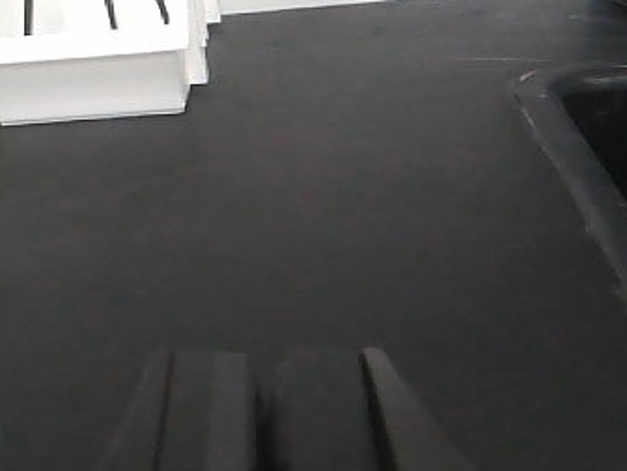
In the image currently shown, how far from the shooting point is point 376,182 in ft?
1.760

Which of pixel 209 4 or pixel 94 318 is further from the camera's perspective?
pixel 209 4

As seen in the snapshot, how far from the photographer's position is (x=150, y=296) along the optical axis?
1.485ft

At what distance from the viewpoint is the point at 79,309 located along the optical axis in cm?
44.8

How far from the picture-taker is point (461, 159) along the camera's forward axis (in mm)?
553

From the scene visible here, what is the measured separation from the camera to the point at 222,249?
48.5cm

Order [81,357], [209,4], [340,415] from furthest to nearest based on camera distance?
[209,4] → [81,357] → [340,415]

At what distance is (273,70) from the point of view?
69.9cm

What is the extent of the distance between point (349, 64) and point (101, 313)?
0.331m

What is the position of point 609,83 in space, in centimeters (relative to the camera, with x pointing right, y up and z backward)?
(19.9, 10.3, -63.1)

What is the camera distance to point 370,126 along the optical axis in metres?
0.603

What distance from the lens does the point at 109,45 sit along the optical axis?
59.2 centimetres

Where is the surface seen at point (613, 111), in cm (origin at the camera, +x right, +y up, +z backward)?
(20.2, 8.5, -63.3)

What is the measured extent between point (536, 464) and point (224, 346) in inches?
5.60

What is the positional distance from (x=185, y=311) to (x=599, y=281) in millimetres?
194

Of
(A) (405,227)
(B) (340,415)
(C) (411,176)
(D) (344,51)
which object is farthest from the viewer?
(D) (344,51)

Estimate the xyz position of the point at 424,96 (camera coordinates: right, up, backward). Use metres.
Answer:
(0.077, 0.096, -0.637)

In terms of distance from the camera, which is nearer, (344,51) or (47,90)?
(47,90)

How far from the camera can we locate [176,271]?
0.471 meters

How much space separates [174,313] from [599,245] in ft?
0.690

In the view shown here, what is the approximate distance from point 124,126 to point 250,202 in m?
0.154

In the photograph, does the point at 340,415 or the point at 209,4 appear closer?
the point at 340,415

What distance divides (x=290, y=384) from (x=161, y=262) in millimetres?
377
